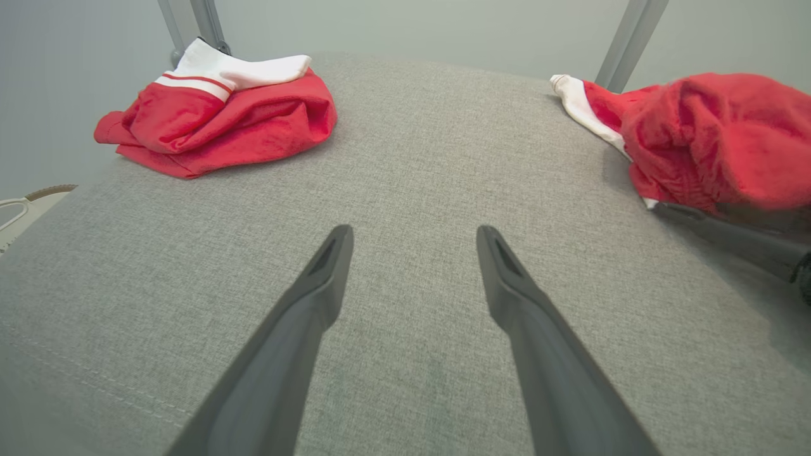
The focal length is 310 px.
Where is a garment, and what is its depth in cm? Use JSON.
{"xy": [711, 132], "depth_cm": 18.1}
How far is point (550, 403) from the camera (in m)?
0.060
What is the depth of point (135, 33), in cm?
57.7
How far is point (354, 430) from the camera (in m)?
0.133
